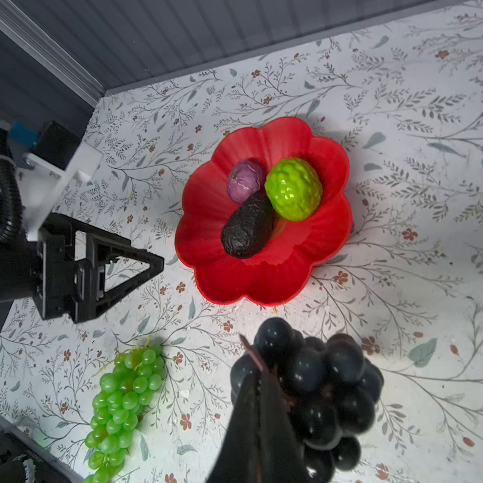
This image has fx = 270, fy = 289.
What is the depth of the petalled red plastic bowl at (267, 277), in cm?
33.3
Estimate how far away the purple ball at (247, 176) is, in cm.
37.3
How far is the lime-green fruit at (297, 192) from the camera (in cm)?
32.4
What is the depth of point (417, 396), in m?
0.263
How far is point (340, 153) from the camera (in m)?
0.328
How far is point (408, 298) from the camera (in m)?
0.293
